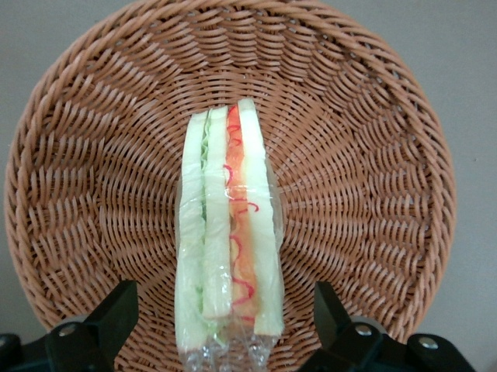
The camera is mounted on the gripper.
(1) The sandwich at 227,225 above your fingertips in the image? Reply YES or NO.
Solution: YES.
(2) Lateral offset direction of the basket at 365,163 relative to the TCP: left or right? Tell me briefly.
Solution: From what I can see, right.
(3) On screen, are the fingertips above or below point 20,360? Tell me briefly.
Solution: In the camera image, the fingertips are above point 20,360.
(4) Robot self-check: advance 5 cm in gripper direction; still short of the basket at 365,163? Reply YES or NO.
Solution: YES
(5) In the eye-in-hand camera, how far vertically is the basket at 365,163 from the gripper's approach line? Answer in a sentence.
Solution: Go 6.1 cm up.
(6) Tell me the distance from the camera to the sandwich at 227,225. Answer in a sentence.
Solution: The camera is 14.4 cm from the sandwich at 227,225.
